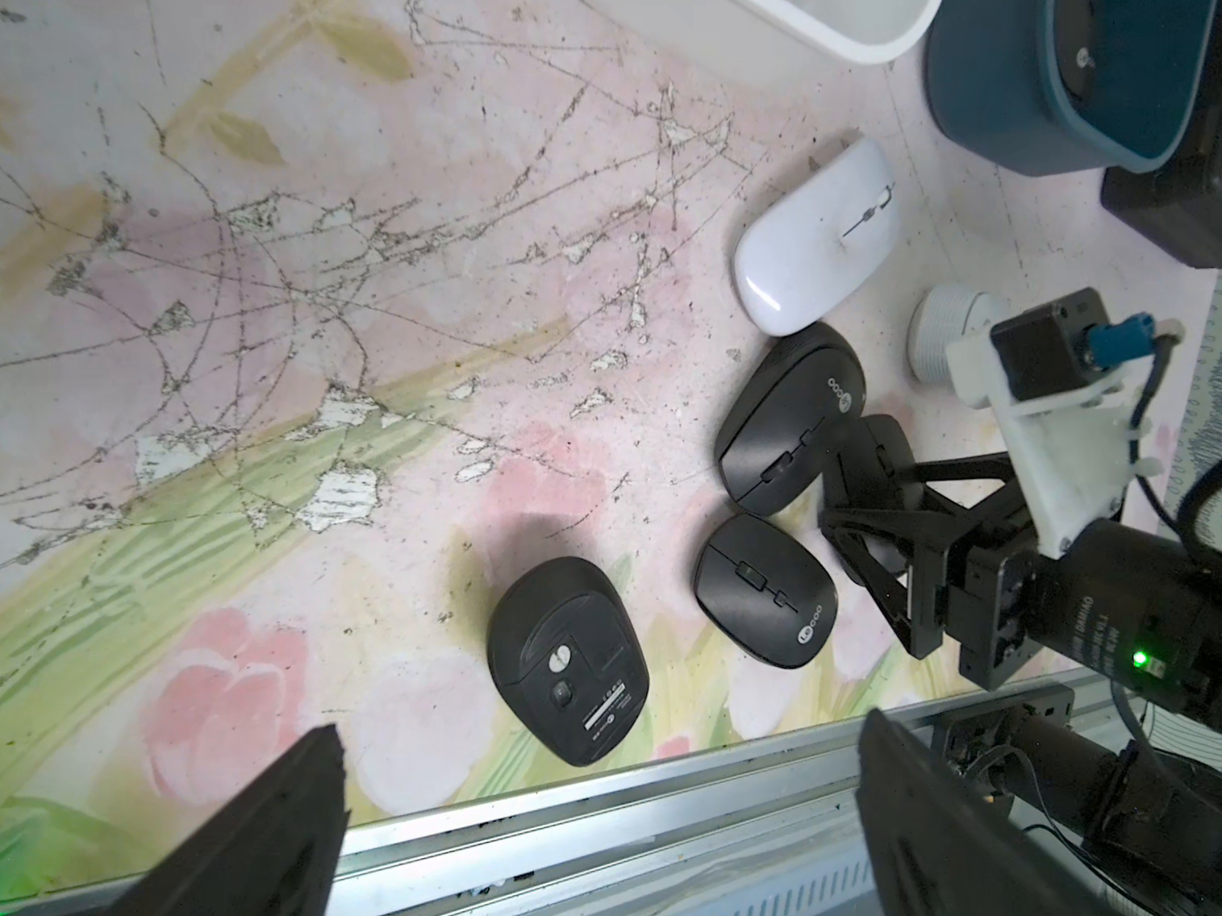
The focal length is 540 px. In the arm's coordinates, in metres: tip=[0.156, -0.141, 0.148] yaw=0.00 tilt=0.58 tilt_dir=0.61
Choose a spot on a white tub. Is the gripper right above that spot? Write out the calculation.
White tub: at (790, 21)
Spot straight below the gripper: (438, 539)
Offset right in the image ≈ 0.106 m
Offset up in the image ≈ 0.167 m
Image right, in the arm's axes = (cos(yaw), sin(yaw)) = (cos(0.00), sin(0.00)) = (1.000, 0.000)
Image up, in the arm's axes = (-sin(yaw), cos(yaw)) = (0.000, 1.000)
Move = offset right × image right + offset up × image up = 0.106 × (1.000, 0.000) + 0.167 × (0.000, 1.000) = (0.106, 0.167) m
Goal = tip + move = (0.156, -0.141) + (0.106, 0.167) = (0.262, 0.026) m
Length of the move = √(0.106² + 0.167²) = 0.198 m
Lined up (within 0.02 m)? 0.198 ≥ 0.02, so no
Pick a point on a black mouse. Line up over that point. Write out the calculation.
Black mouse: at (795, 410)
Spot straight below the gripper: (438, 539)
Offset right in the image ≈ 0.161 m
Offset up in the image ≈ 0.043 m
Image right, in the arm's axes = (cos(yaw), sin(yaw)) = (cos(0.00), sin(0.00)) = (1.000, 0.000)
Image up, in the arm's axes = (-sin(yaw), cos(yaw)) = (0.000, 1.000)
Move = offset right × image right + offset up × image up = 0.161 × (1.000, 0.000) + 0.043 × (0.000, 1.000) = (0.161, 0.043) m
Goal = tip + move = (0.156, -0.141) + (0.161, 0.043) = (0.317, -0.098) m
Length of the move = √(0.161² + 0.043²) = 0.167 m
Lined up already (within 0.02 m)? 0.167 ≥ 0.02, so no
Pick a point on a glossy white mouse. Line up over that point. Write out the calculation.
Glossy white mouse: at (827, 232)
Spot straight below the gripper: (438, 539)
Offset right in the image ≈ 0.176 m
Offset up in the image ≈ 0.120 m
Image right, in the arm's axes = (cos(yaw), sin(yaw)) = (cos(0.00), sin(0.00)) = (1.000, 0.000)
Image up, in the arm's axes = (-sin(yaw), cos(yaw)) = (0.000, 1.000)
Move = offset right × image right + offset up × image up = 0.176 × (1.000, 0.000) + 0.120 × (0.000, 1.000) = (0.176, 0.120) m
Goal = tip + move = (0.156, -0.141) + (0.176, 0.120) = (0.332, -0.021) m
Length of the move = √(0.176² + 0.120²) = 0.213 m
Lined up already (within 0.02 m)? 0.213 ≥ 0.02, so no
